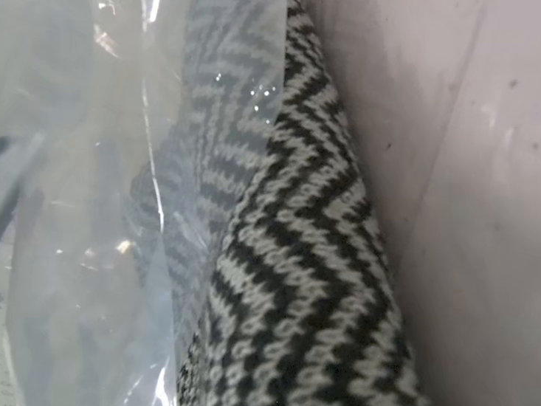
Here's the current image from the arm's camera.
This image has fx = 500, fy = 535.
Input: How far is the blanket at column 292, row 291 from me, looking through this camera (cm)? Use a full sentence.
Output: Seen from the camera, the blanket at column 292, row 291 lies at a depth of 9.5cm.
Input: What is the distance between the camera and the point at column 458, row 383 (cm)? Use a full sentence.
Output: Measured from the camera, the point at column 458, row 383 is 9.9cm away.
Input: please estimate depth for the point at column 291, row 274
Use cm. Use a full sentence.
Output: The point at column 291, row 274 lies at roughly 9.9cm from the camera.
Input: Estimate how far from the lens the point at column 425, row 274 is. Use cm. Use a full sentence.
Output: In camera coordinates, the point at column 425, row 274 has a depth of 11.4cm.
